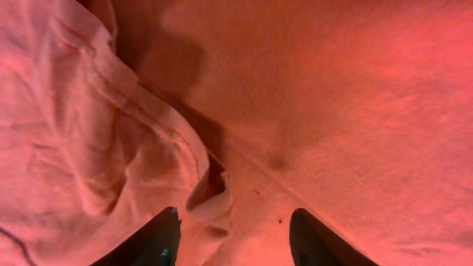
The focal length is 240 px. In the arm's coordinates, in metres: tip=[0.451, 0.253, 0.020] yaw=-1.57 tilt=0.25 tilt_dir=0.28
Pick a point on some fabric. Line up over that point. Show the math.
Fabric: pixel (315, 87)
Where the gripper would land: (238, 192)
Gap right in the image ≈ 0.034 m
Gap up in the image ≈ 0.052 m
Image right, in the arm's axes = (cos(yaw), sin(yaw)) = (cos(-1.57), sin(-1.57)) = (0.001, -1.000)
Image up, in the arm's axes = (-sin(yaw), cos(yaw)) = (1.000, 0.001)
Move = gap right × image right + gap up × image up = 0.034 × (0.001, -1.000) + 0.052 × (1.000, 0.001) = (0.052, -0.034) m
Target = tip + move = (0.451, 0.253) + (0.052, -0.034) = (0.503, 0.219) m
Length of the move = √(0.052² + (-0.034)²) = 0.062 m
Lined up before the move (within 0.02 m)? 0.062 ≥ 0.02, so no
